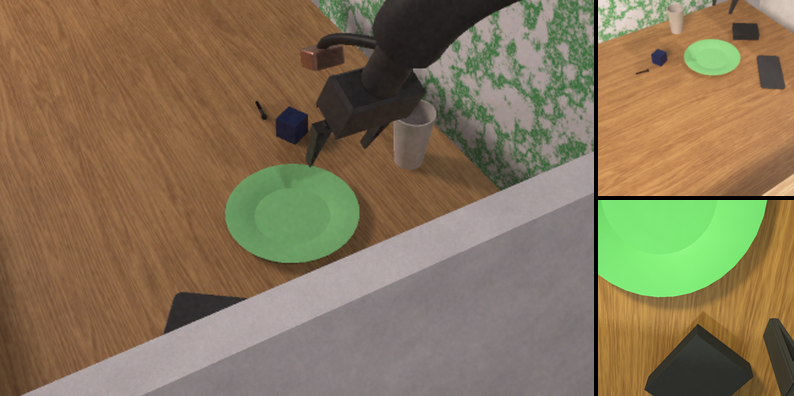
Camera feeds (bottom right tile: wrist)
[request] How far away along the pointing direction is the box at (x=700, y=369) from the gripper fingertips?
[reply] Roughly 0.077 meters.
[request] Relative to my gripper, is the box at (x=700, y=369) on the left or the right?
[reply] Right.
